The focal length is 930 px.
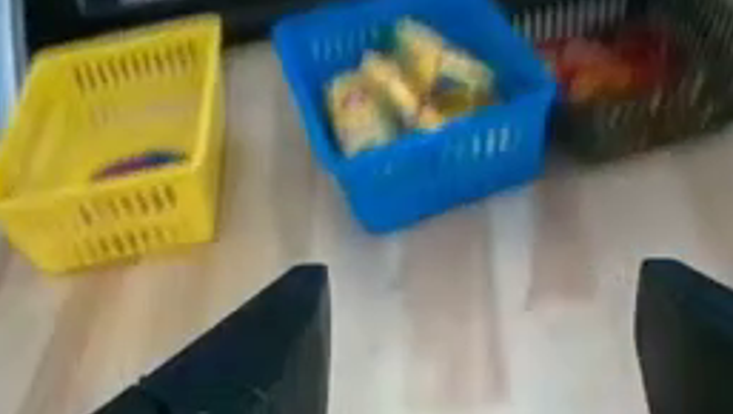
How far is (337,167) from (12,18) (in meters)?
0.29

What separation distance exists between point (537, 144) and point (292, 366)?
14.47 inches

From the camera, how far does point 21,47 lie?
593mm

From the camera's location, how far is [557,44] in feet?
1.78

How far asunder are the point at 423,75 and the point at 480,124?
0.188 ft

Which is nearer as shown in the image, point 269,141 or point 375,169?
point 375,169

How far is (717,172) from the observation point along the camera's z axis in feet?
1.43

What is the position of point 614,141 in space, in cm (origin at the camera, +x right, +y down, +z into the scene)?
(12.1, -3.2, 44.4)

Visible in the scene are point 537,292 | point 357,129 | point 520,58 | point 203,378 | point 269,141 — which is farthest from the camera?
point 269,141

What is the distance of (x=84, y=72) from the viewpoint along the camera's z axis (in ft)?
1.82

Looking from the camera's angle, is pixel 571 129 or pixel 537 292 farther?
pixel 571 129

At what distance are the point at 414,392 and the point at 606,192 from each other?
143mm

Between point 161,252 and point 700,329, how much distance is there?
410mm

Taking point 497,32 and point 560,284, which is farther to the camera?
point 497,32

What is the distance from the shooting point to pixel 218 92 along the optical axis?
524 millimetres

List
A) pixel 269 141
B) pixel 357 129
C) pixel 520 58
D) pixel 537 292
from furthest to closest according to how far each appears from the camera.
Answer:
pixel 269 141, pixel 357 129, pixel 520 58, pixel 537 292

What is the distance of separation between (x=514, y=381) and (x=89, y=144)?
30.8cm

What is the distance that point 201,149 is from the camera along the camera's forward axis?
0.45m

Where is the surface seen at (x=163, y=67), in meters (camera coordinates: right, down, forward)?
(-0.120, -0.084, 0.558)

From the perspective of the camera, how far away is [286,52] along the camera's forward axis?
504 mm

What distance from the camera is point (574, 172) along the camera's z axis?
1.507 feet

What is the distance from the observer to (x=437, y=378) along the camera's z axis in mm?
379

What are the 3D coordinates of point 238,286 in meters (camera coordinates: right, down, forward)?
(-0.060, 0.037, 0.447)
